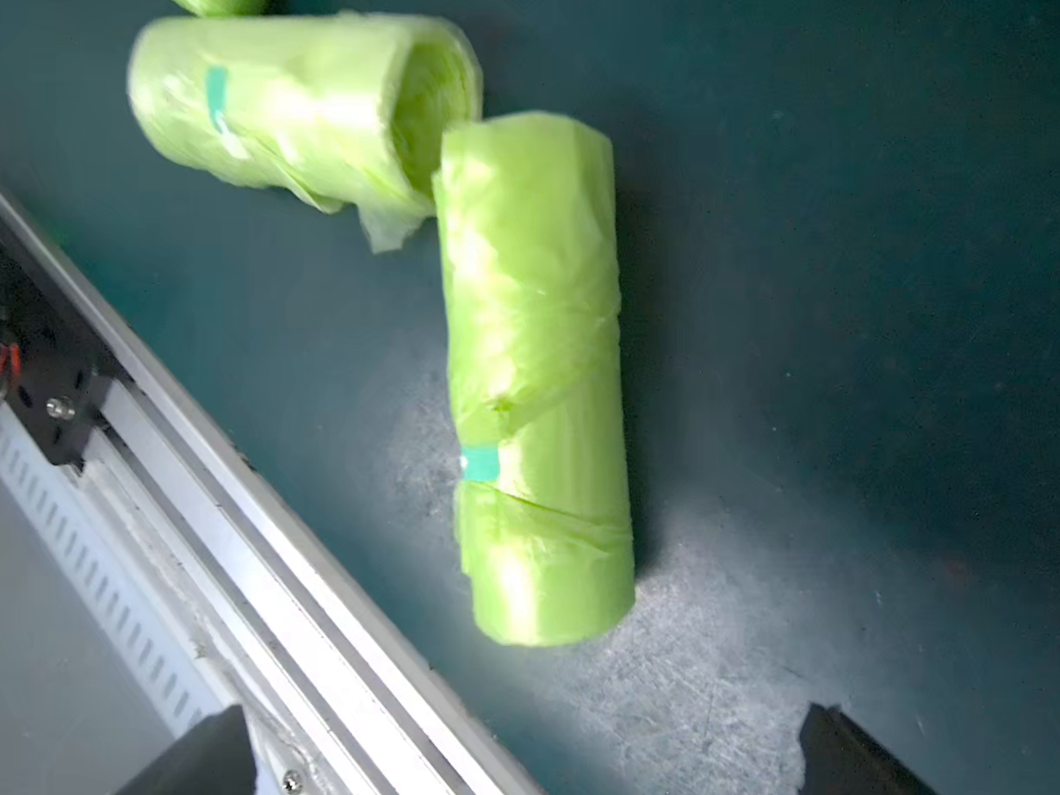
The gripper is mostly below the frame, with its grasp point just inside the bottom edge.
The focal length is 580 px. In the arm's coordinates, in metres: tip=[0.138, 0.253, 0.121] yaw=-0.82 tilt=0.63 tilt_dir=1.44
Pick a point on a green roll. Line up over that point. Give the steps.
Green roll: at (523, 185)
Where the gripper would land: (661, 588)
Error right in the image ≈ -0.026 m
Error up in the image ≈ 0.110 m
Image right, in the arm's axes = (cos(yaw), sin(yaw)) = (cos(-0.82), sin(-0.82)) = (0.682, -0.731)
Image up, in the arm's axes = (-sin(yaw), cos(yaw)) = (0.731, 0.682)
Move = error right · image right + error up · image up = -0.026 · (0.682, -0.731) + 0.110 · (0.731, 0.682) = (0.063, 0.094) m
Goal = tip + move = (0.138, 0.253) + (0.063, 0.094) = (0.201, 0.347) m
Distance to move = √(0.063² + 0.094²) = 0.113 m
Lined up before the move (within 0.02 m)? 0.113 ≥ 0.02, so no
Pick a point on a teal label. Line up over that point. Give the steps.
Teal label: at (482, 465)
Where the gripper would land: (661, 588)
Error right in the image ≈ -0.039 m
Error up in the image ≈ 0.040 m
Image right, in the arm's axes = (cos(yaw), sin(yaw)) = (cos(-0.82), sin(-0.82)) = (0.682, -0.731)
Image up, in the arm's axes = (-sin(yaw), cos(yaw)) = (0.731, 0.682)
Move = error right · image right + error up · image up = -0.039 · (0.682, -0.731) + 0.040 · (0.731, 0.682) = (0.003, 0.056) m
Goal = tip + move = (0.138, 0.253) + (0.003, 0.056) = (0.141, 0.309) m
Distance to move = √(0.003² + 0.056²) = 0.056 m
Lined up before the move (within 0.02 m)? 0.056 ≥ 0.02, so no
